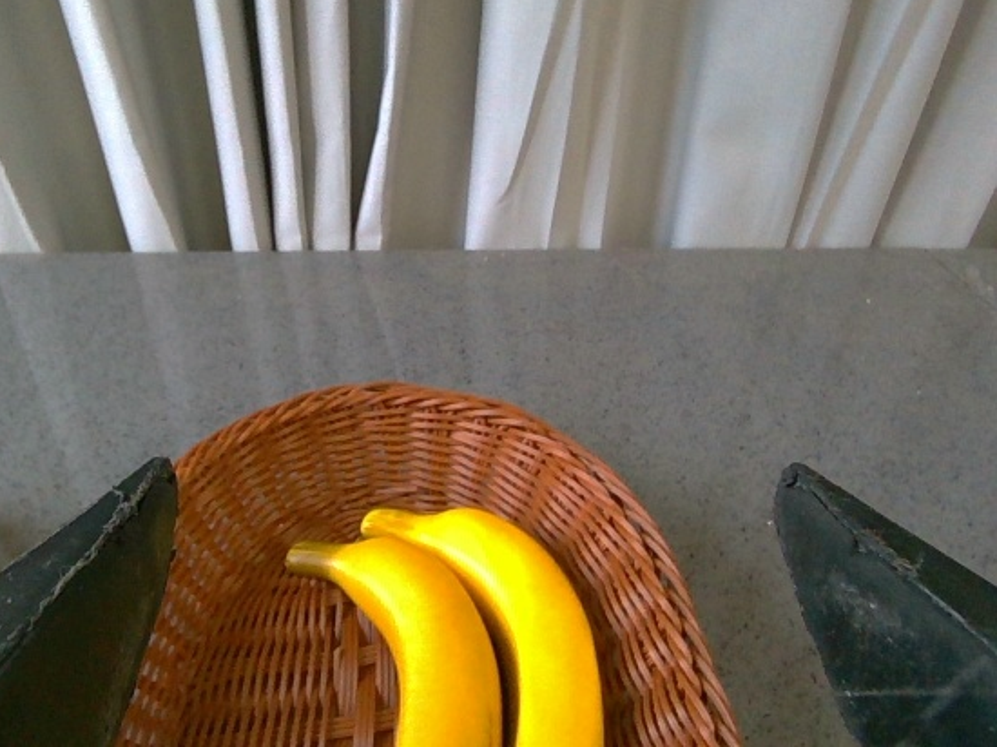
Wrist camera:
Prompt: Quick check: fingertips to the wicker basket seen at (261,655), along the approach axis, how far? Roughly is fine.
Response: ~5 inches

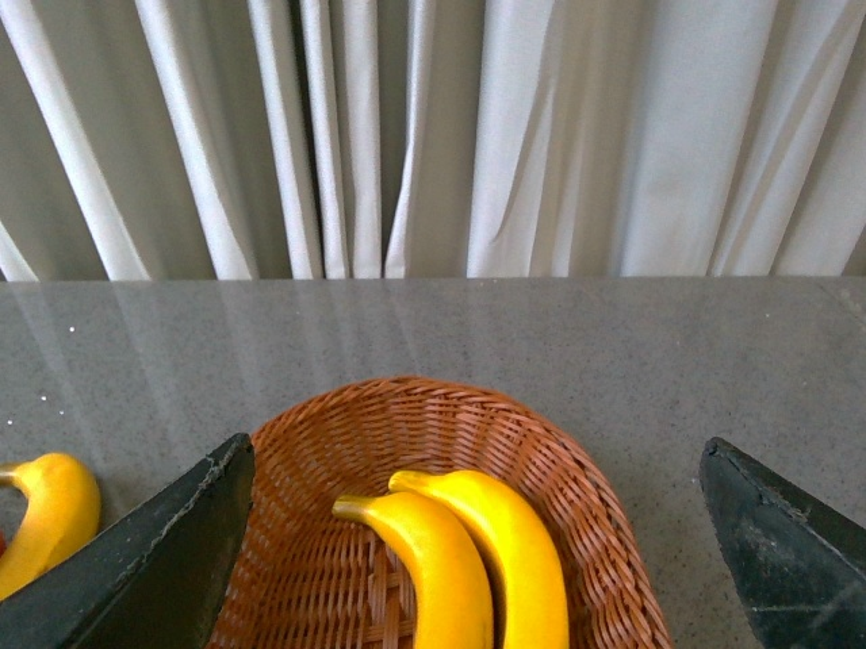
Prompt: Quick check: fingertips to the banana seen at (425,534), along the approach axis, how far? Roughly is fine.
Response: ~5 inches

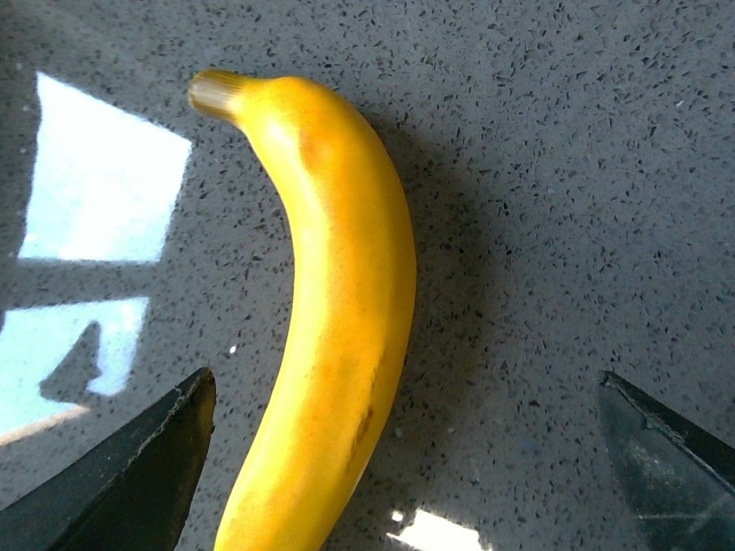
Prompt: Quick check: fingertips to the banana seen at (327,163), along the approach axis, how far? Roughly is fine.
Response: ~2 inches

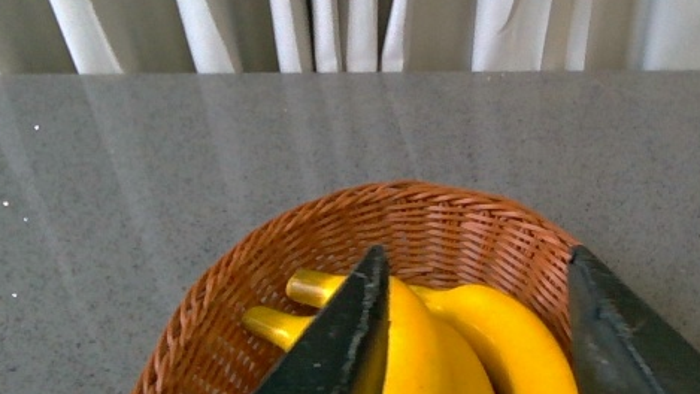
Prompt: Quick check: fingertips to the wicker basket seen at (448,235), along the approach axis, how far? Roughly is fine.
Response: ~8 inches

